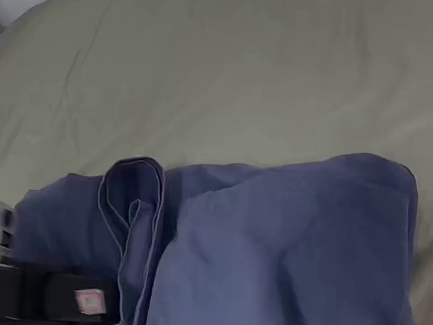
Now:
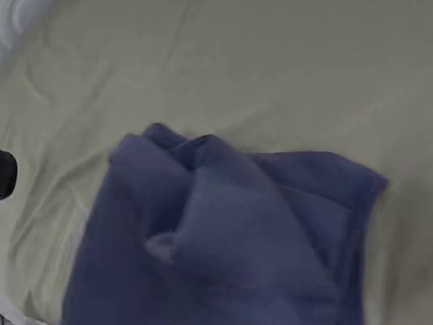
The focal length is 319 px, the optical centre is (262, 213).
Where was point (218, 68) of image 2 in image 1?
[88, 115]
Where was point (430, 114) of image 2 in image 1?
[232, 117]
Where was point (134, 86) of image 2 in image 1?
[32, 140]
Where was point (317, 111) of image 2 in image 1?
[149, 136]
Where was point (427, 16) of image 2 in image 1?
[248, 32]
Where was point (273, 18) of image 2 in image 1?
[130, 64]
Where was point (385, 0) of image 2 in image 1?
[217, 28]
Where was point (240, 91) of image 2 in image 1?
[100, 131]
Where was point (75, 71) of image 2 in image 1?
out of view
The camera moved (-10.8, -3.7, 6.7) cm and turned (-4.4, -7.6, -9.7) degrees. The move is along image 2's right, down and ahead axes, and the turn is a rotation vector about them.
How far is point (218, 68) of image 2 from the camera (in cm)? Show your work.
Same point in image 1: (88, 115)
Lens distortion: too large to triangulate
Depth ≈ 32.4 cm
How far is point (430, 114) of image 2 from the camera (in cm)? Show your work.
Same point in image 1: (232, 117)
Lens distortion: too large to triangulate
Depth ≈ 23.0 cm
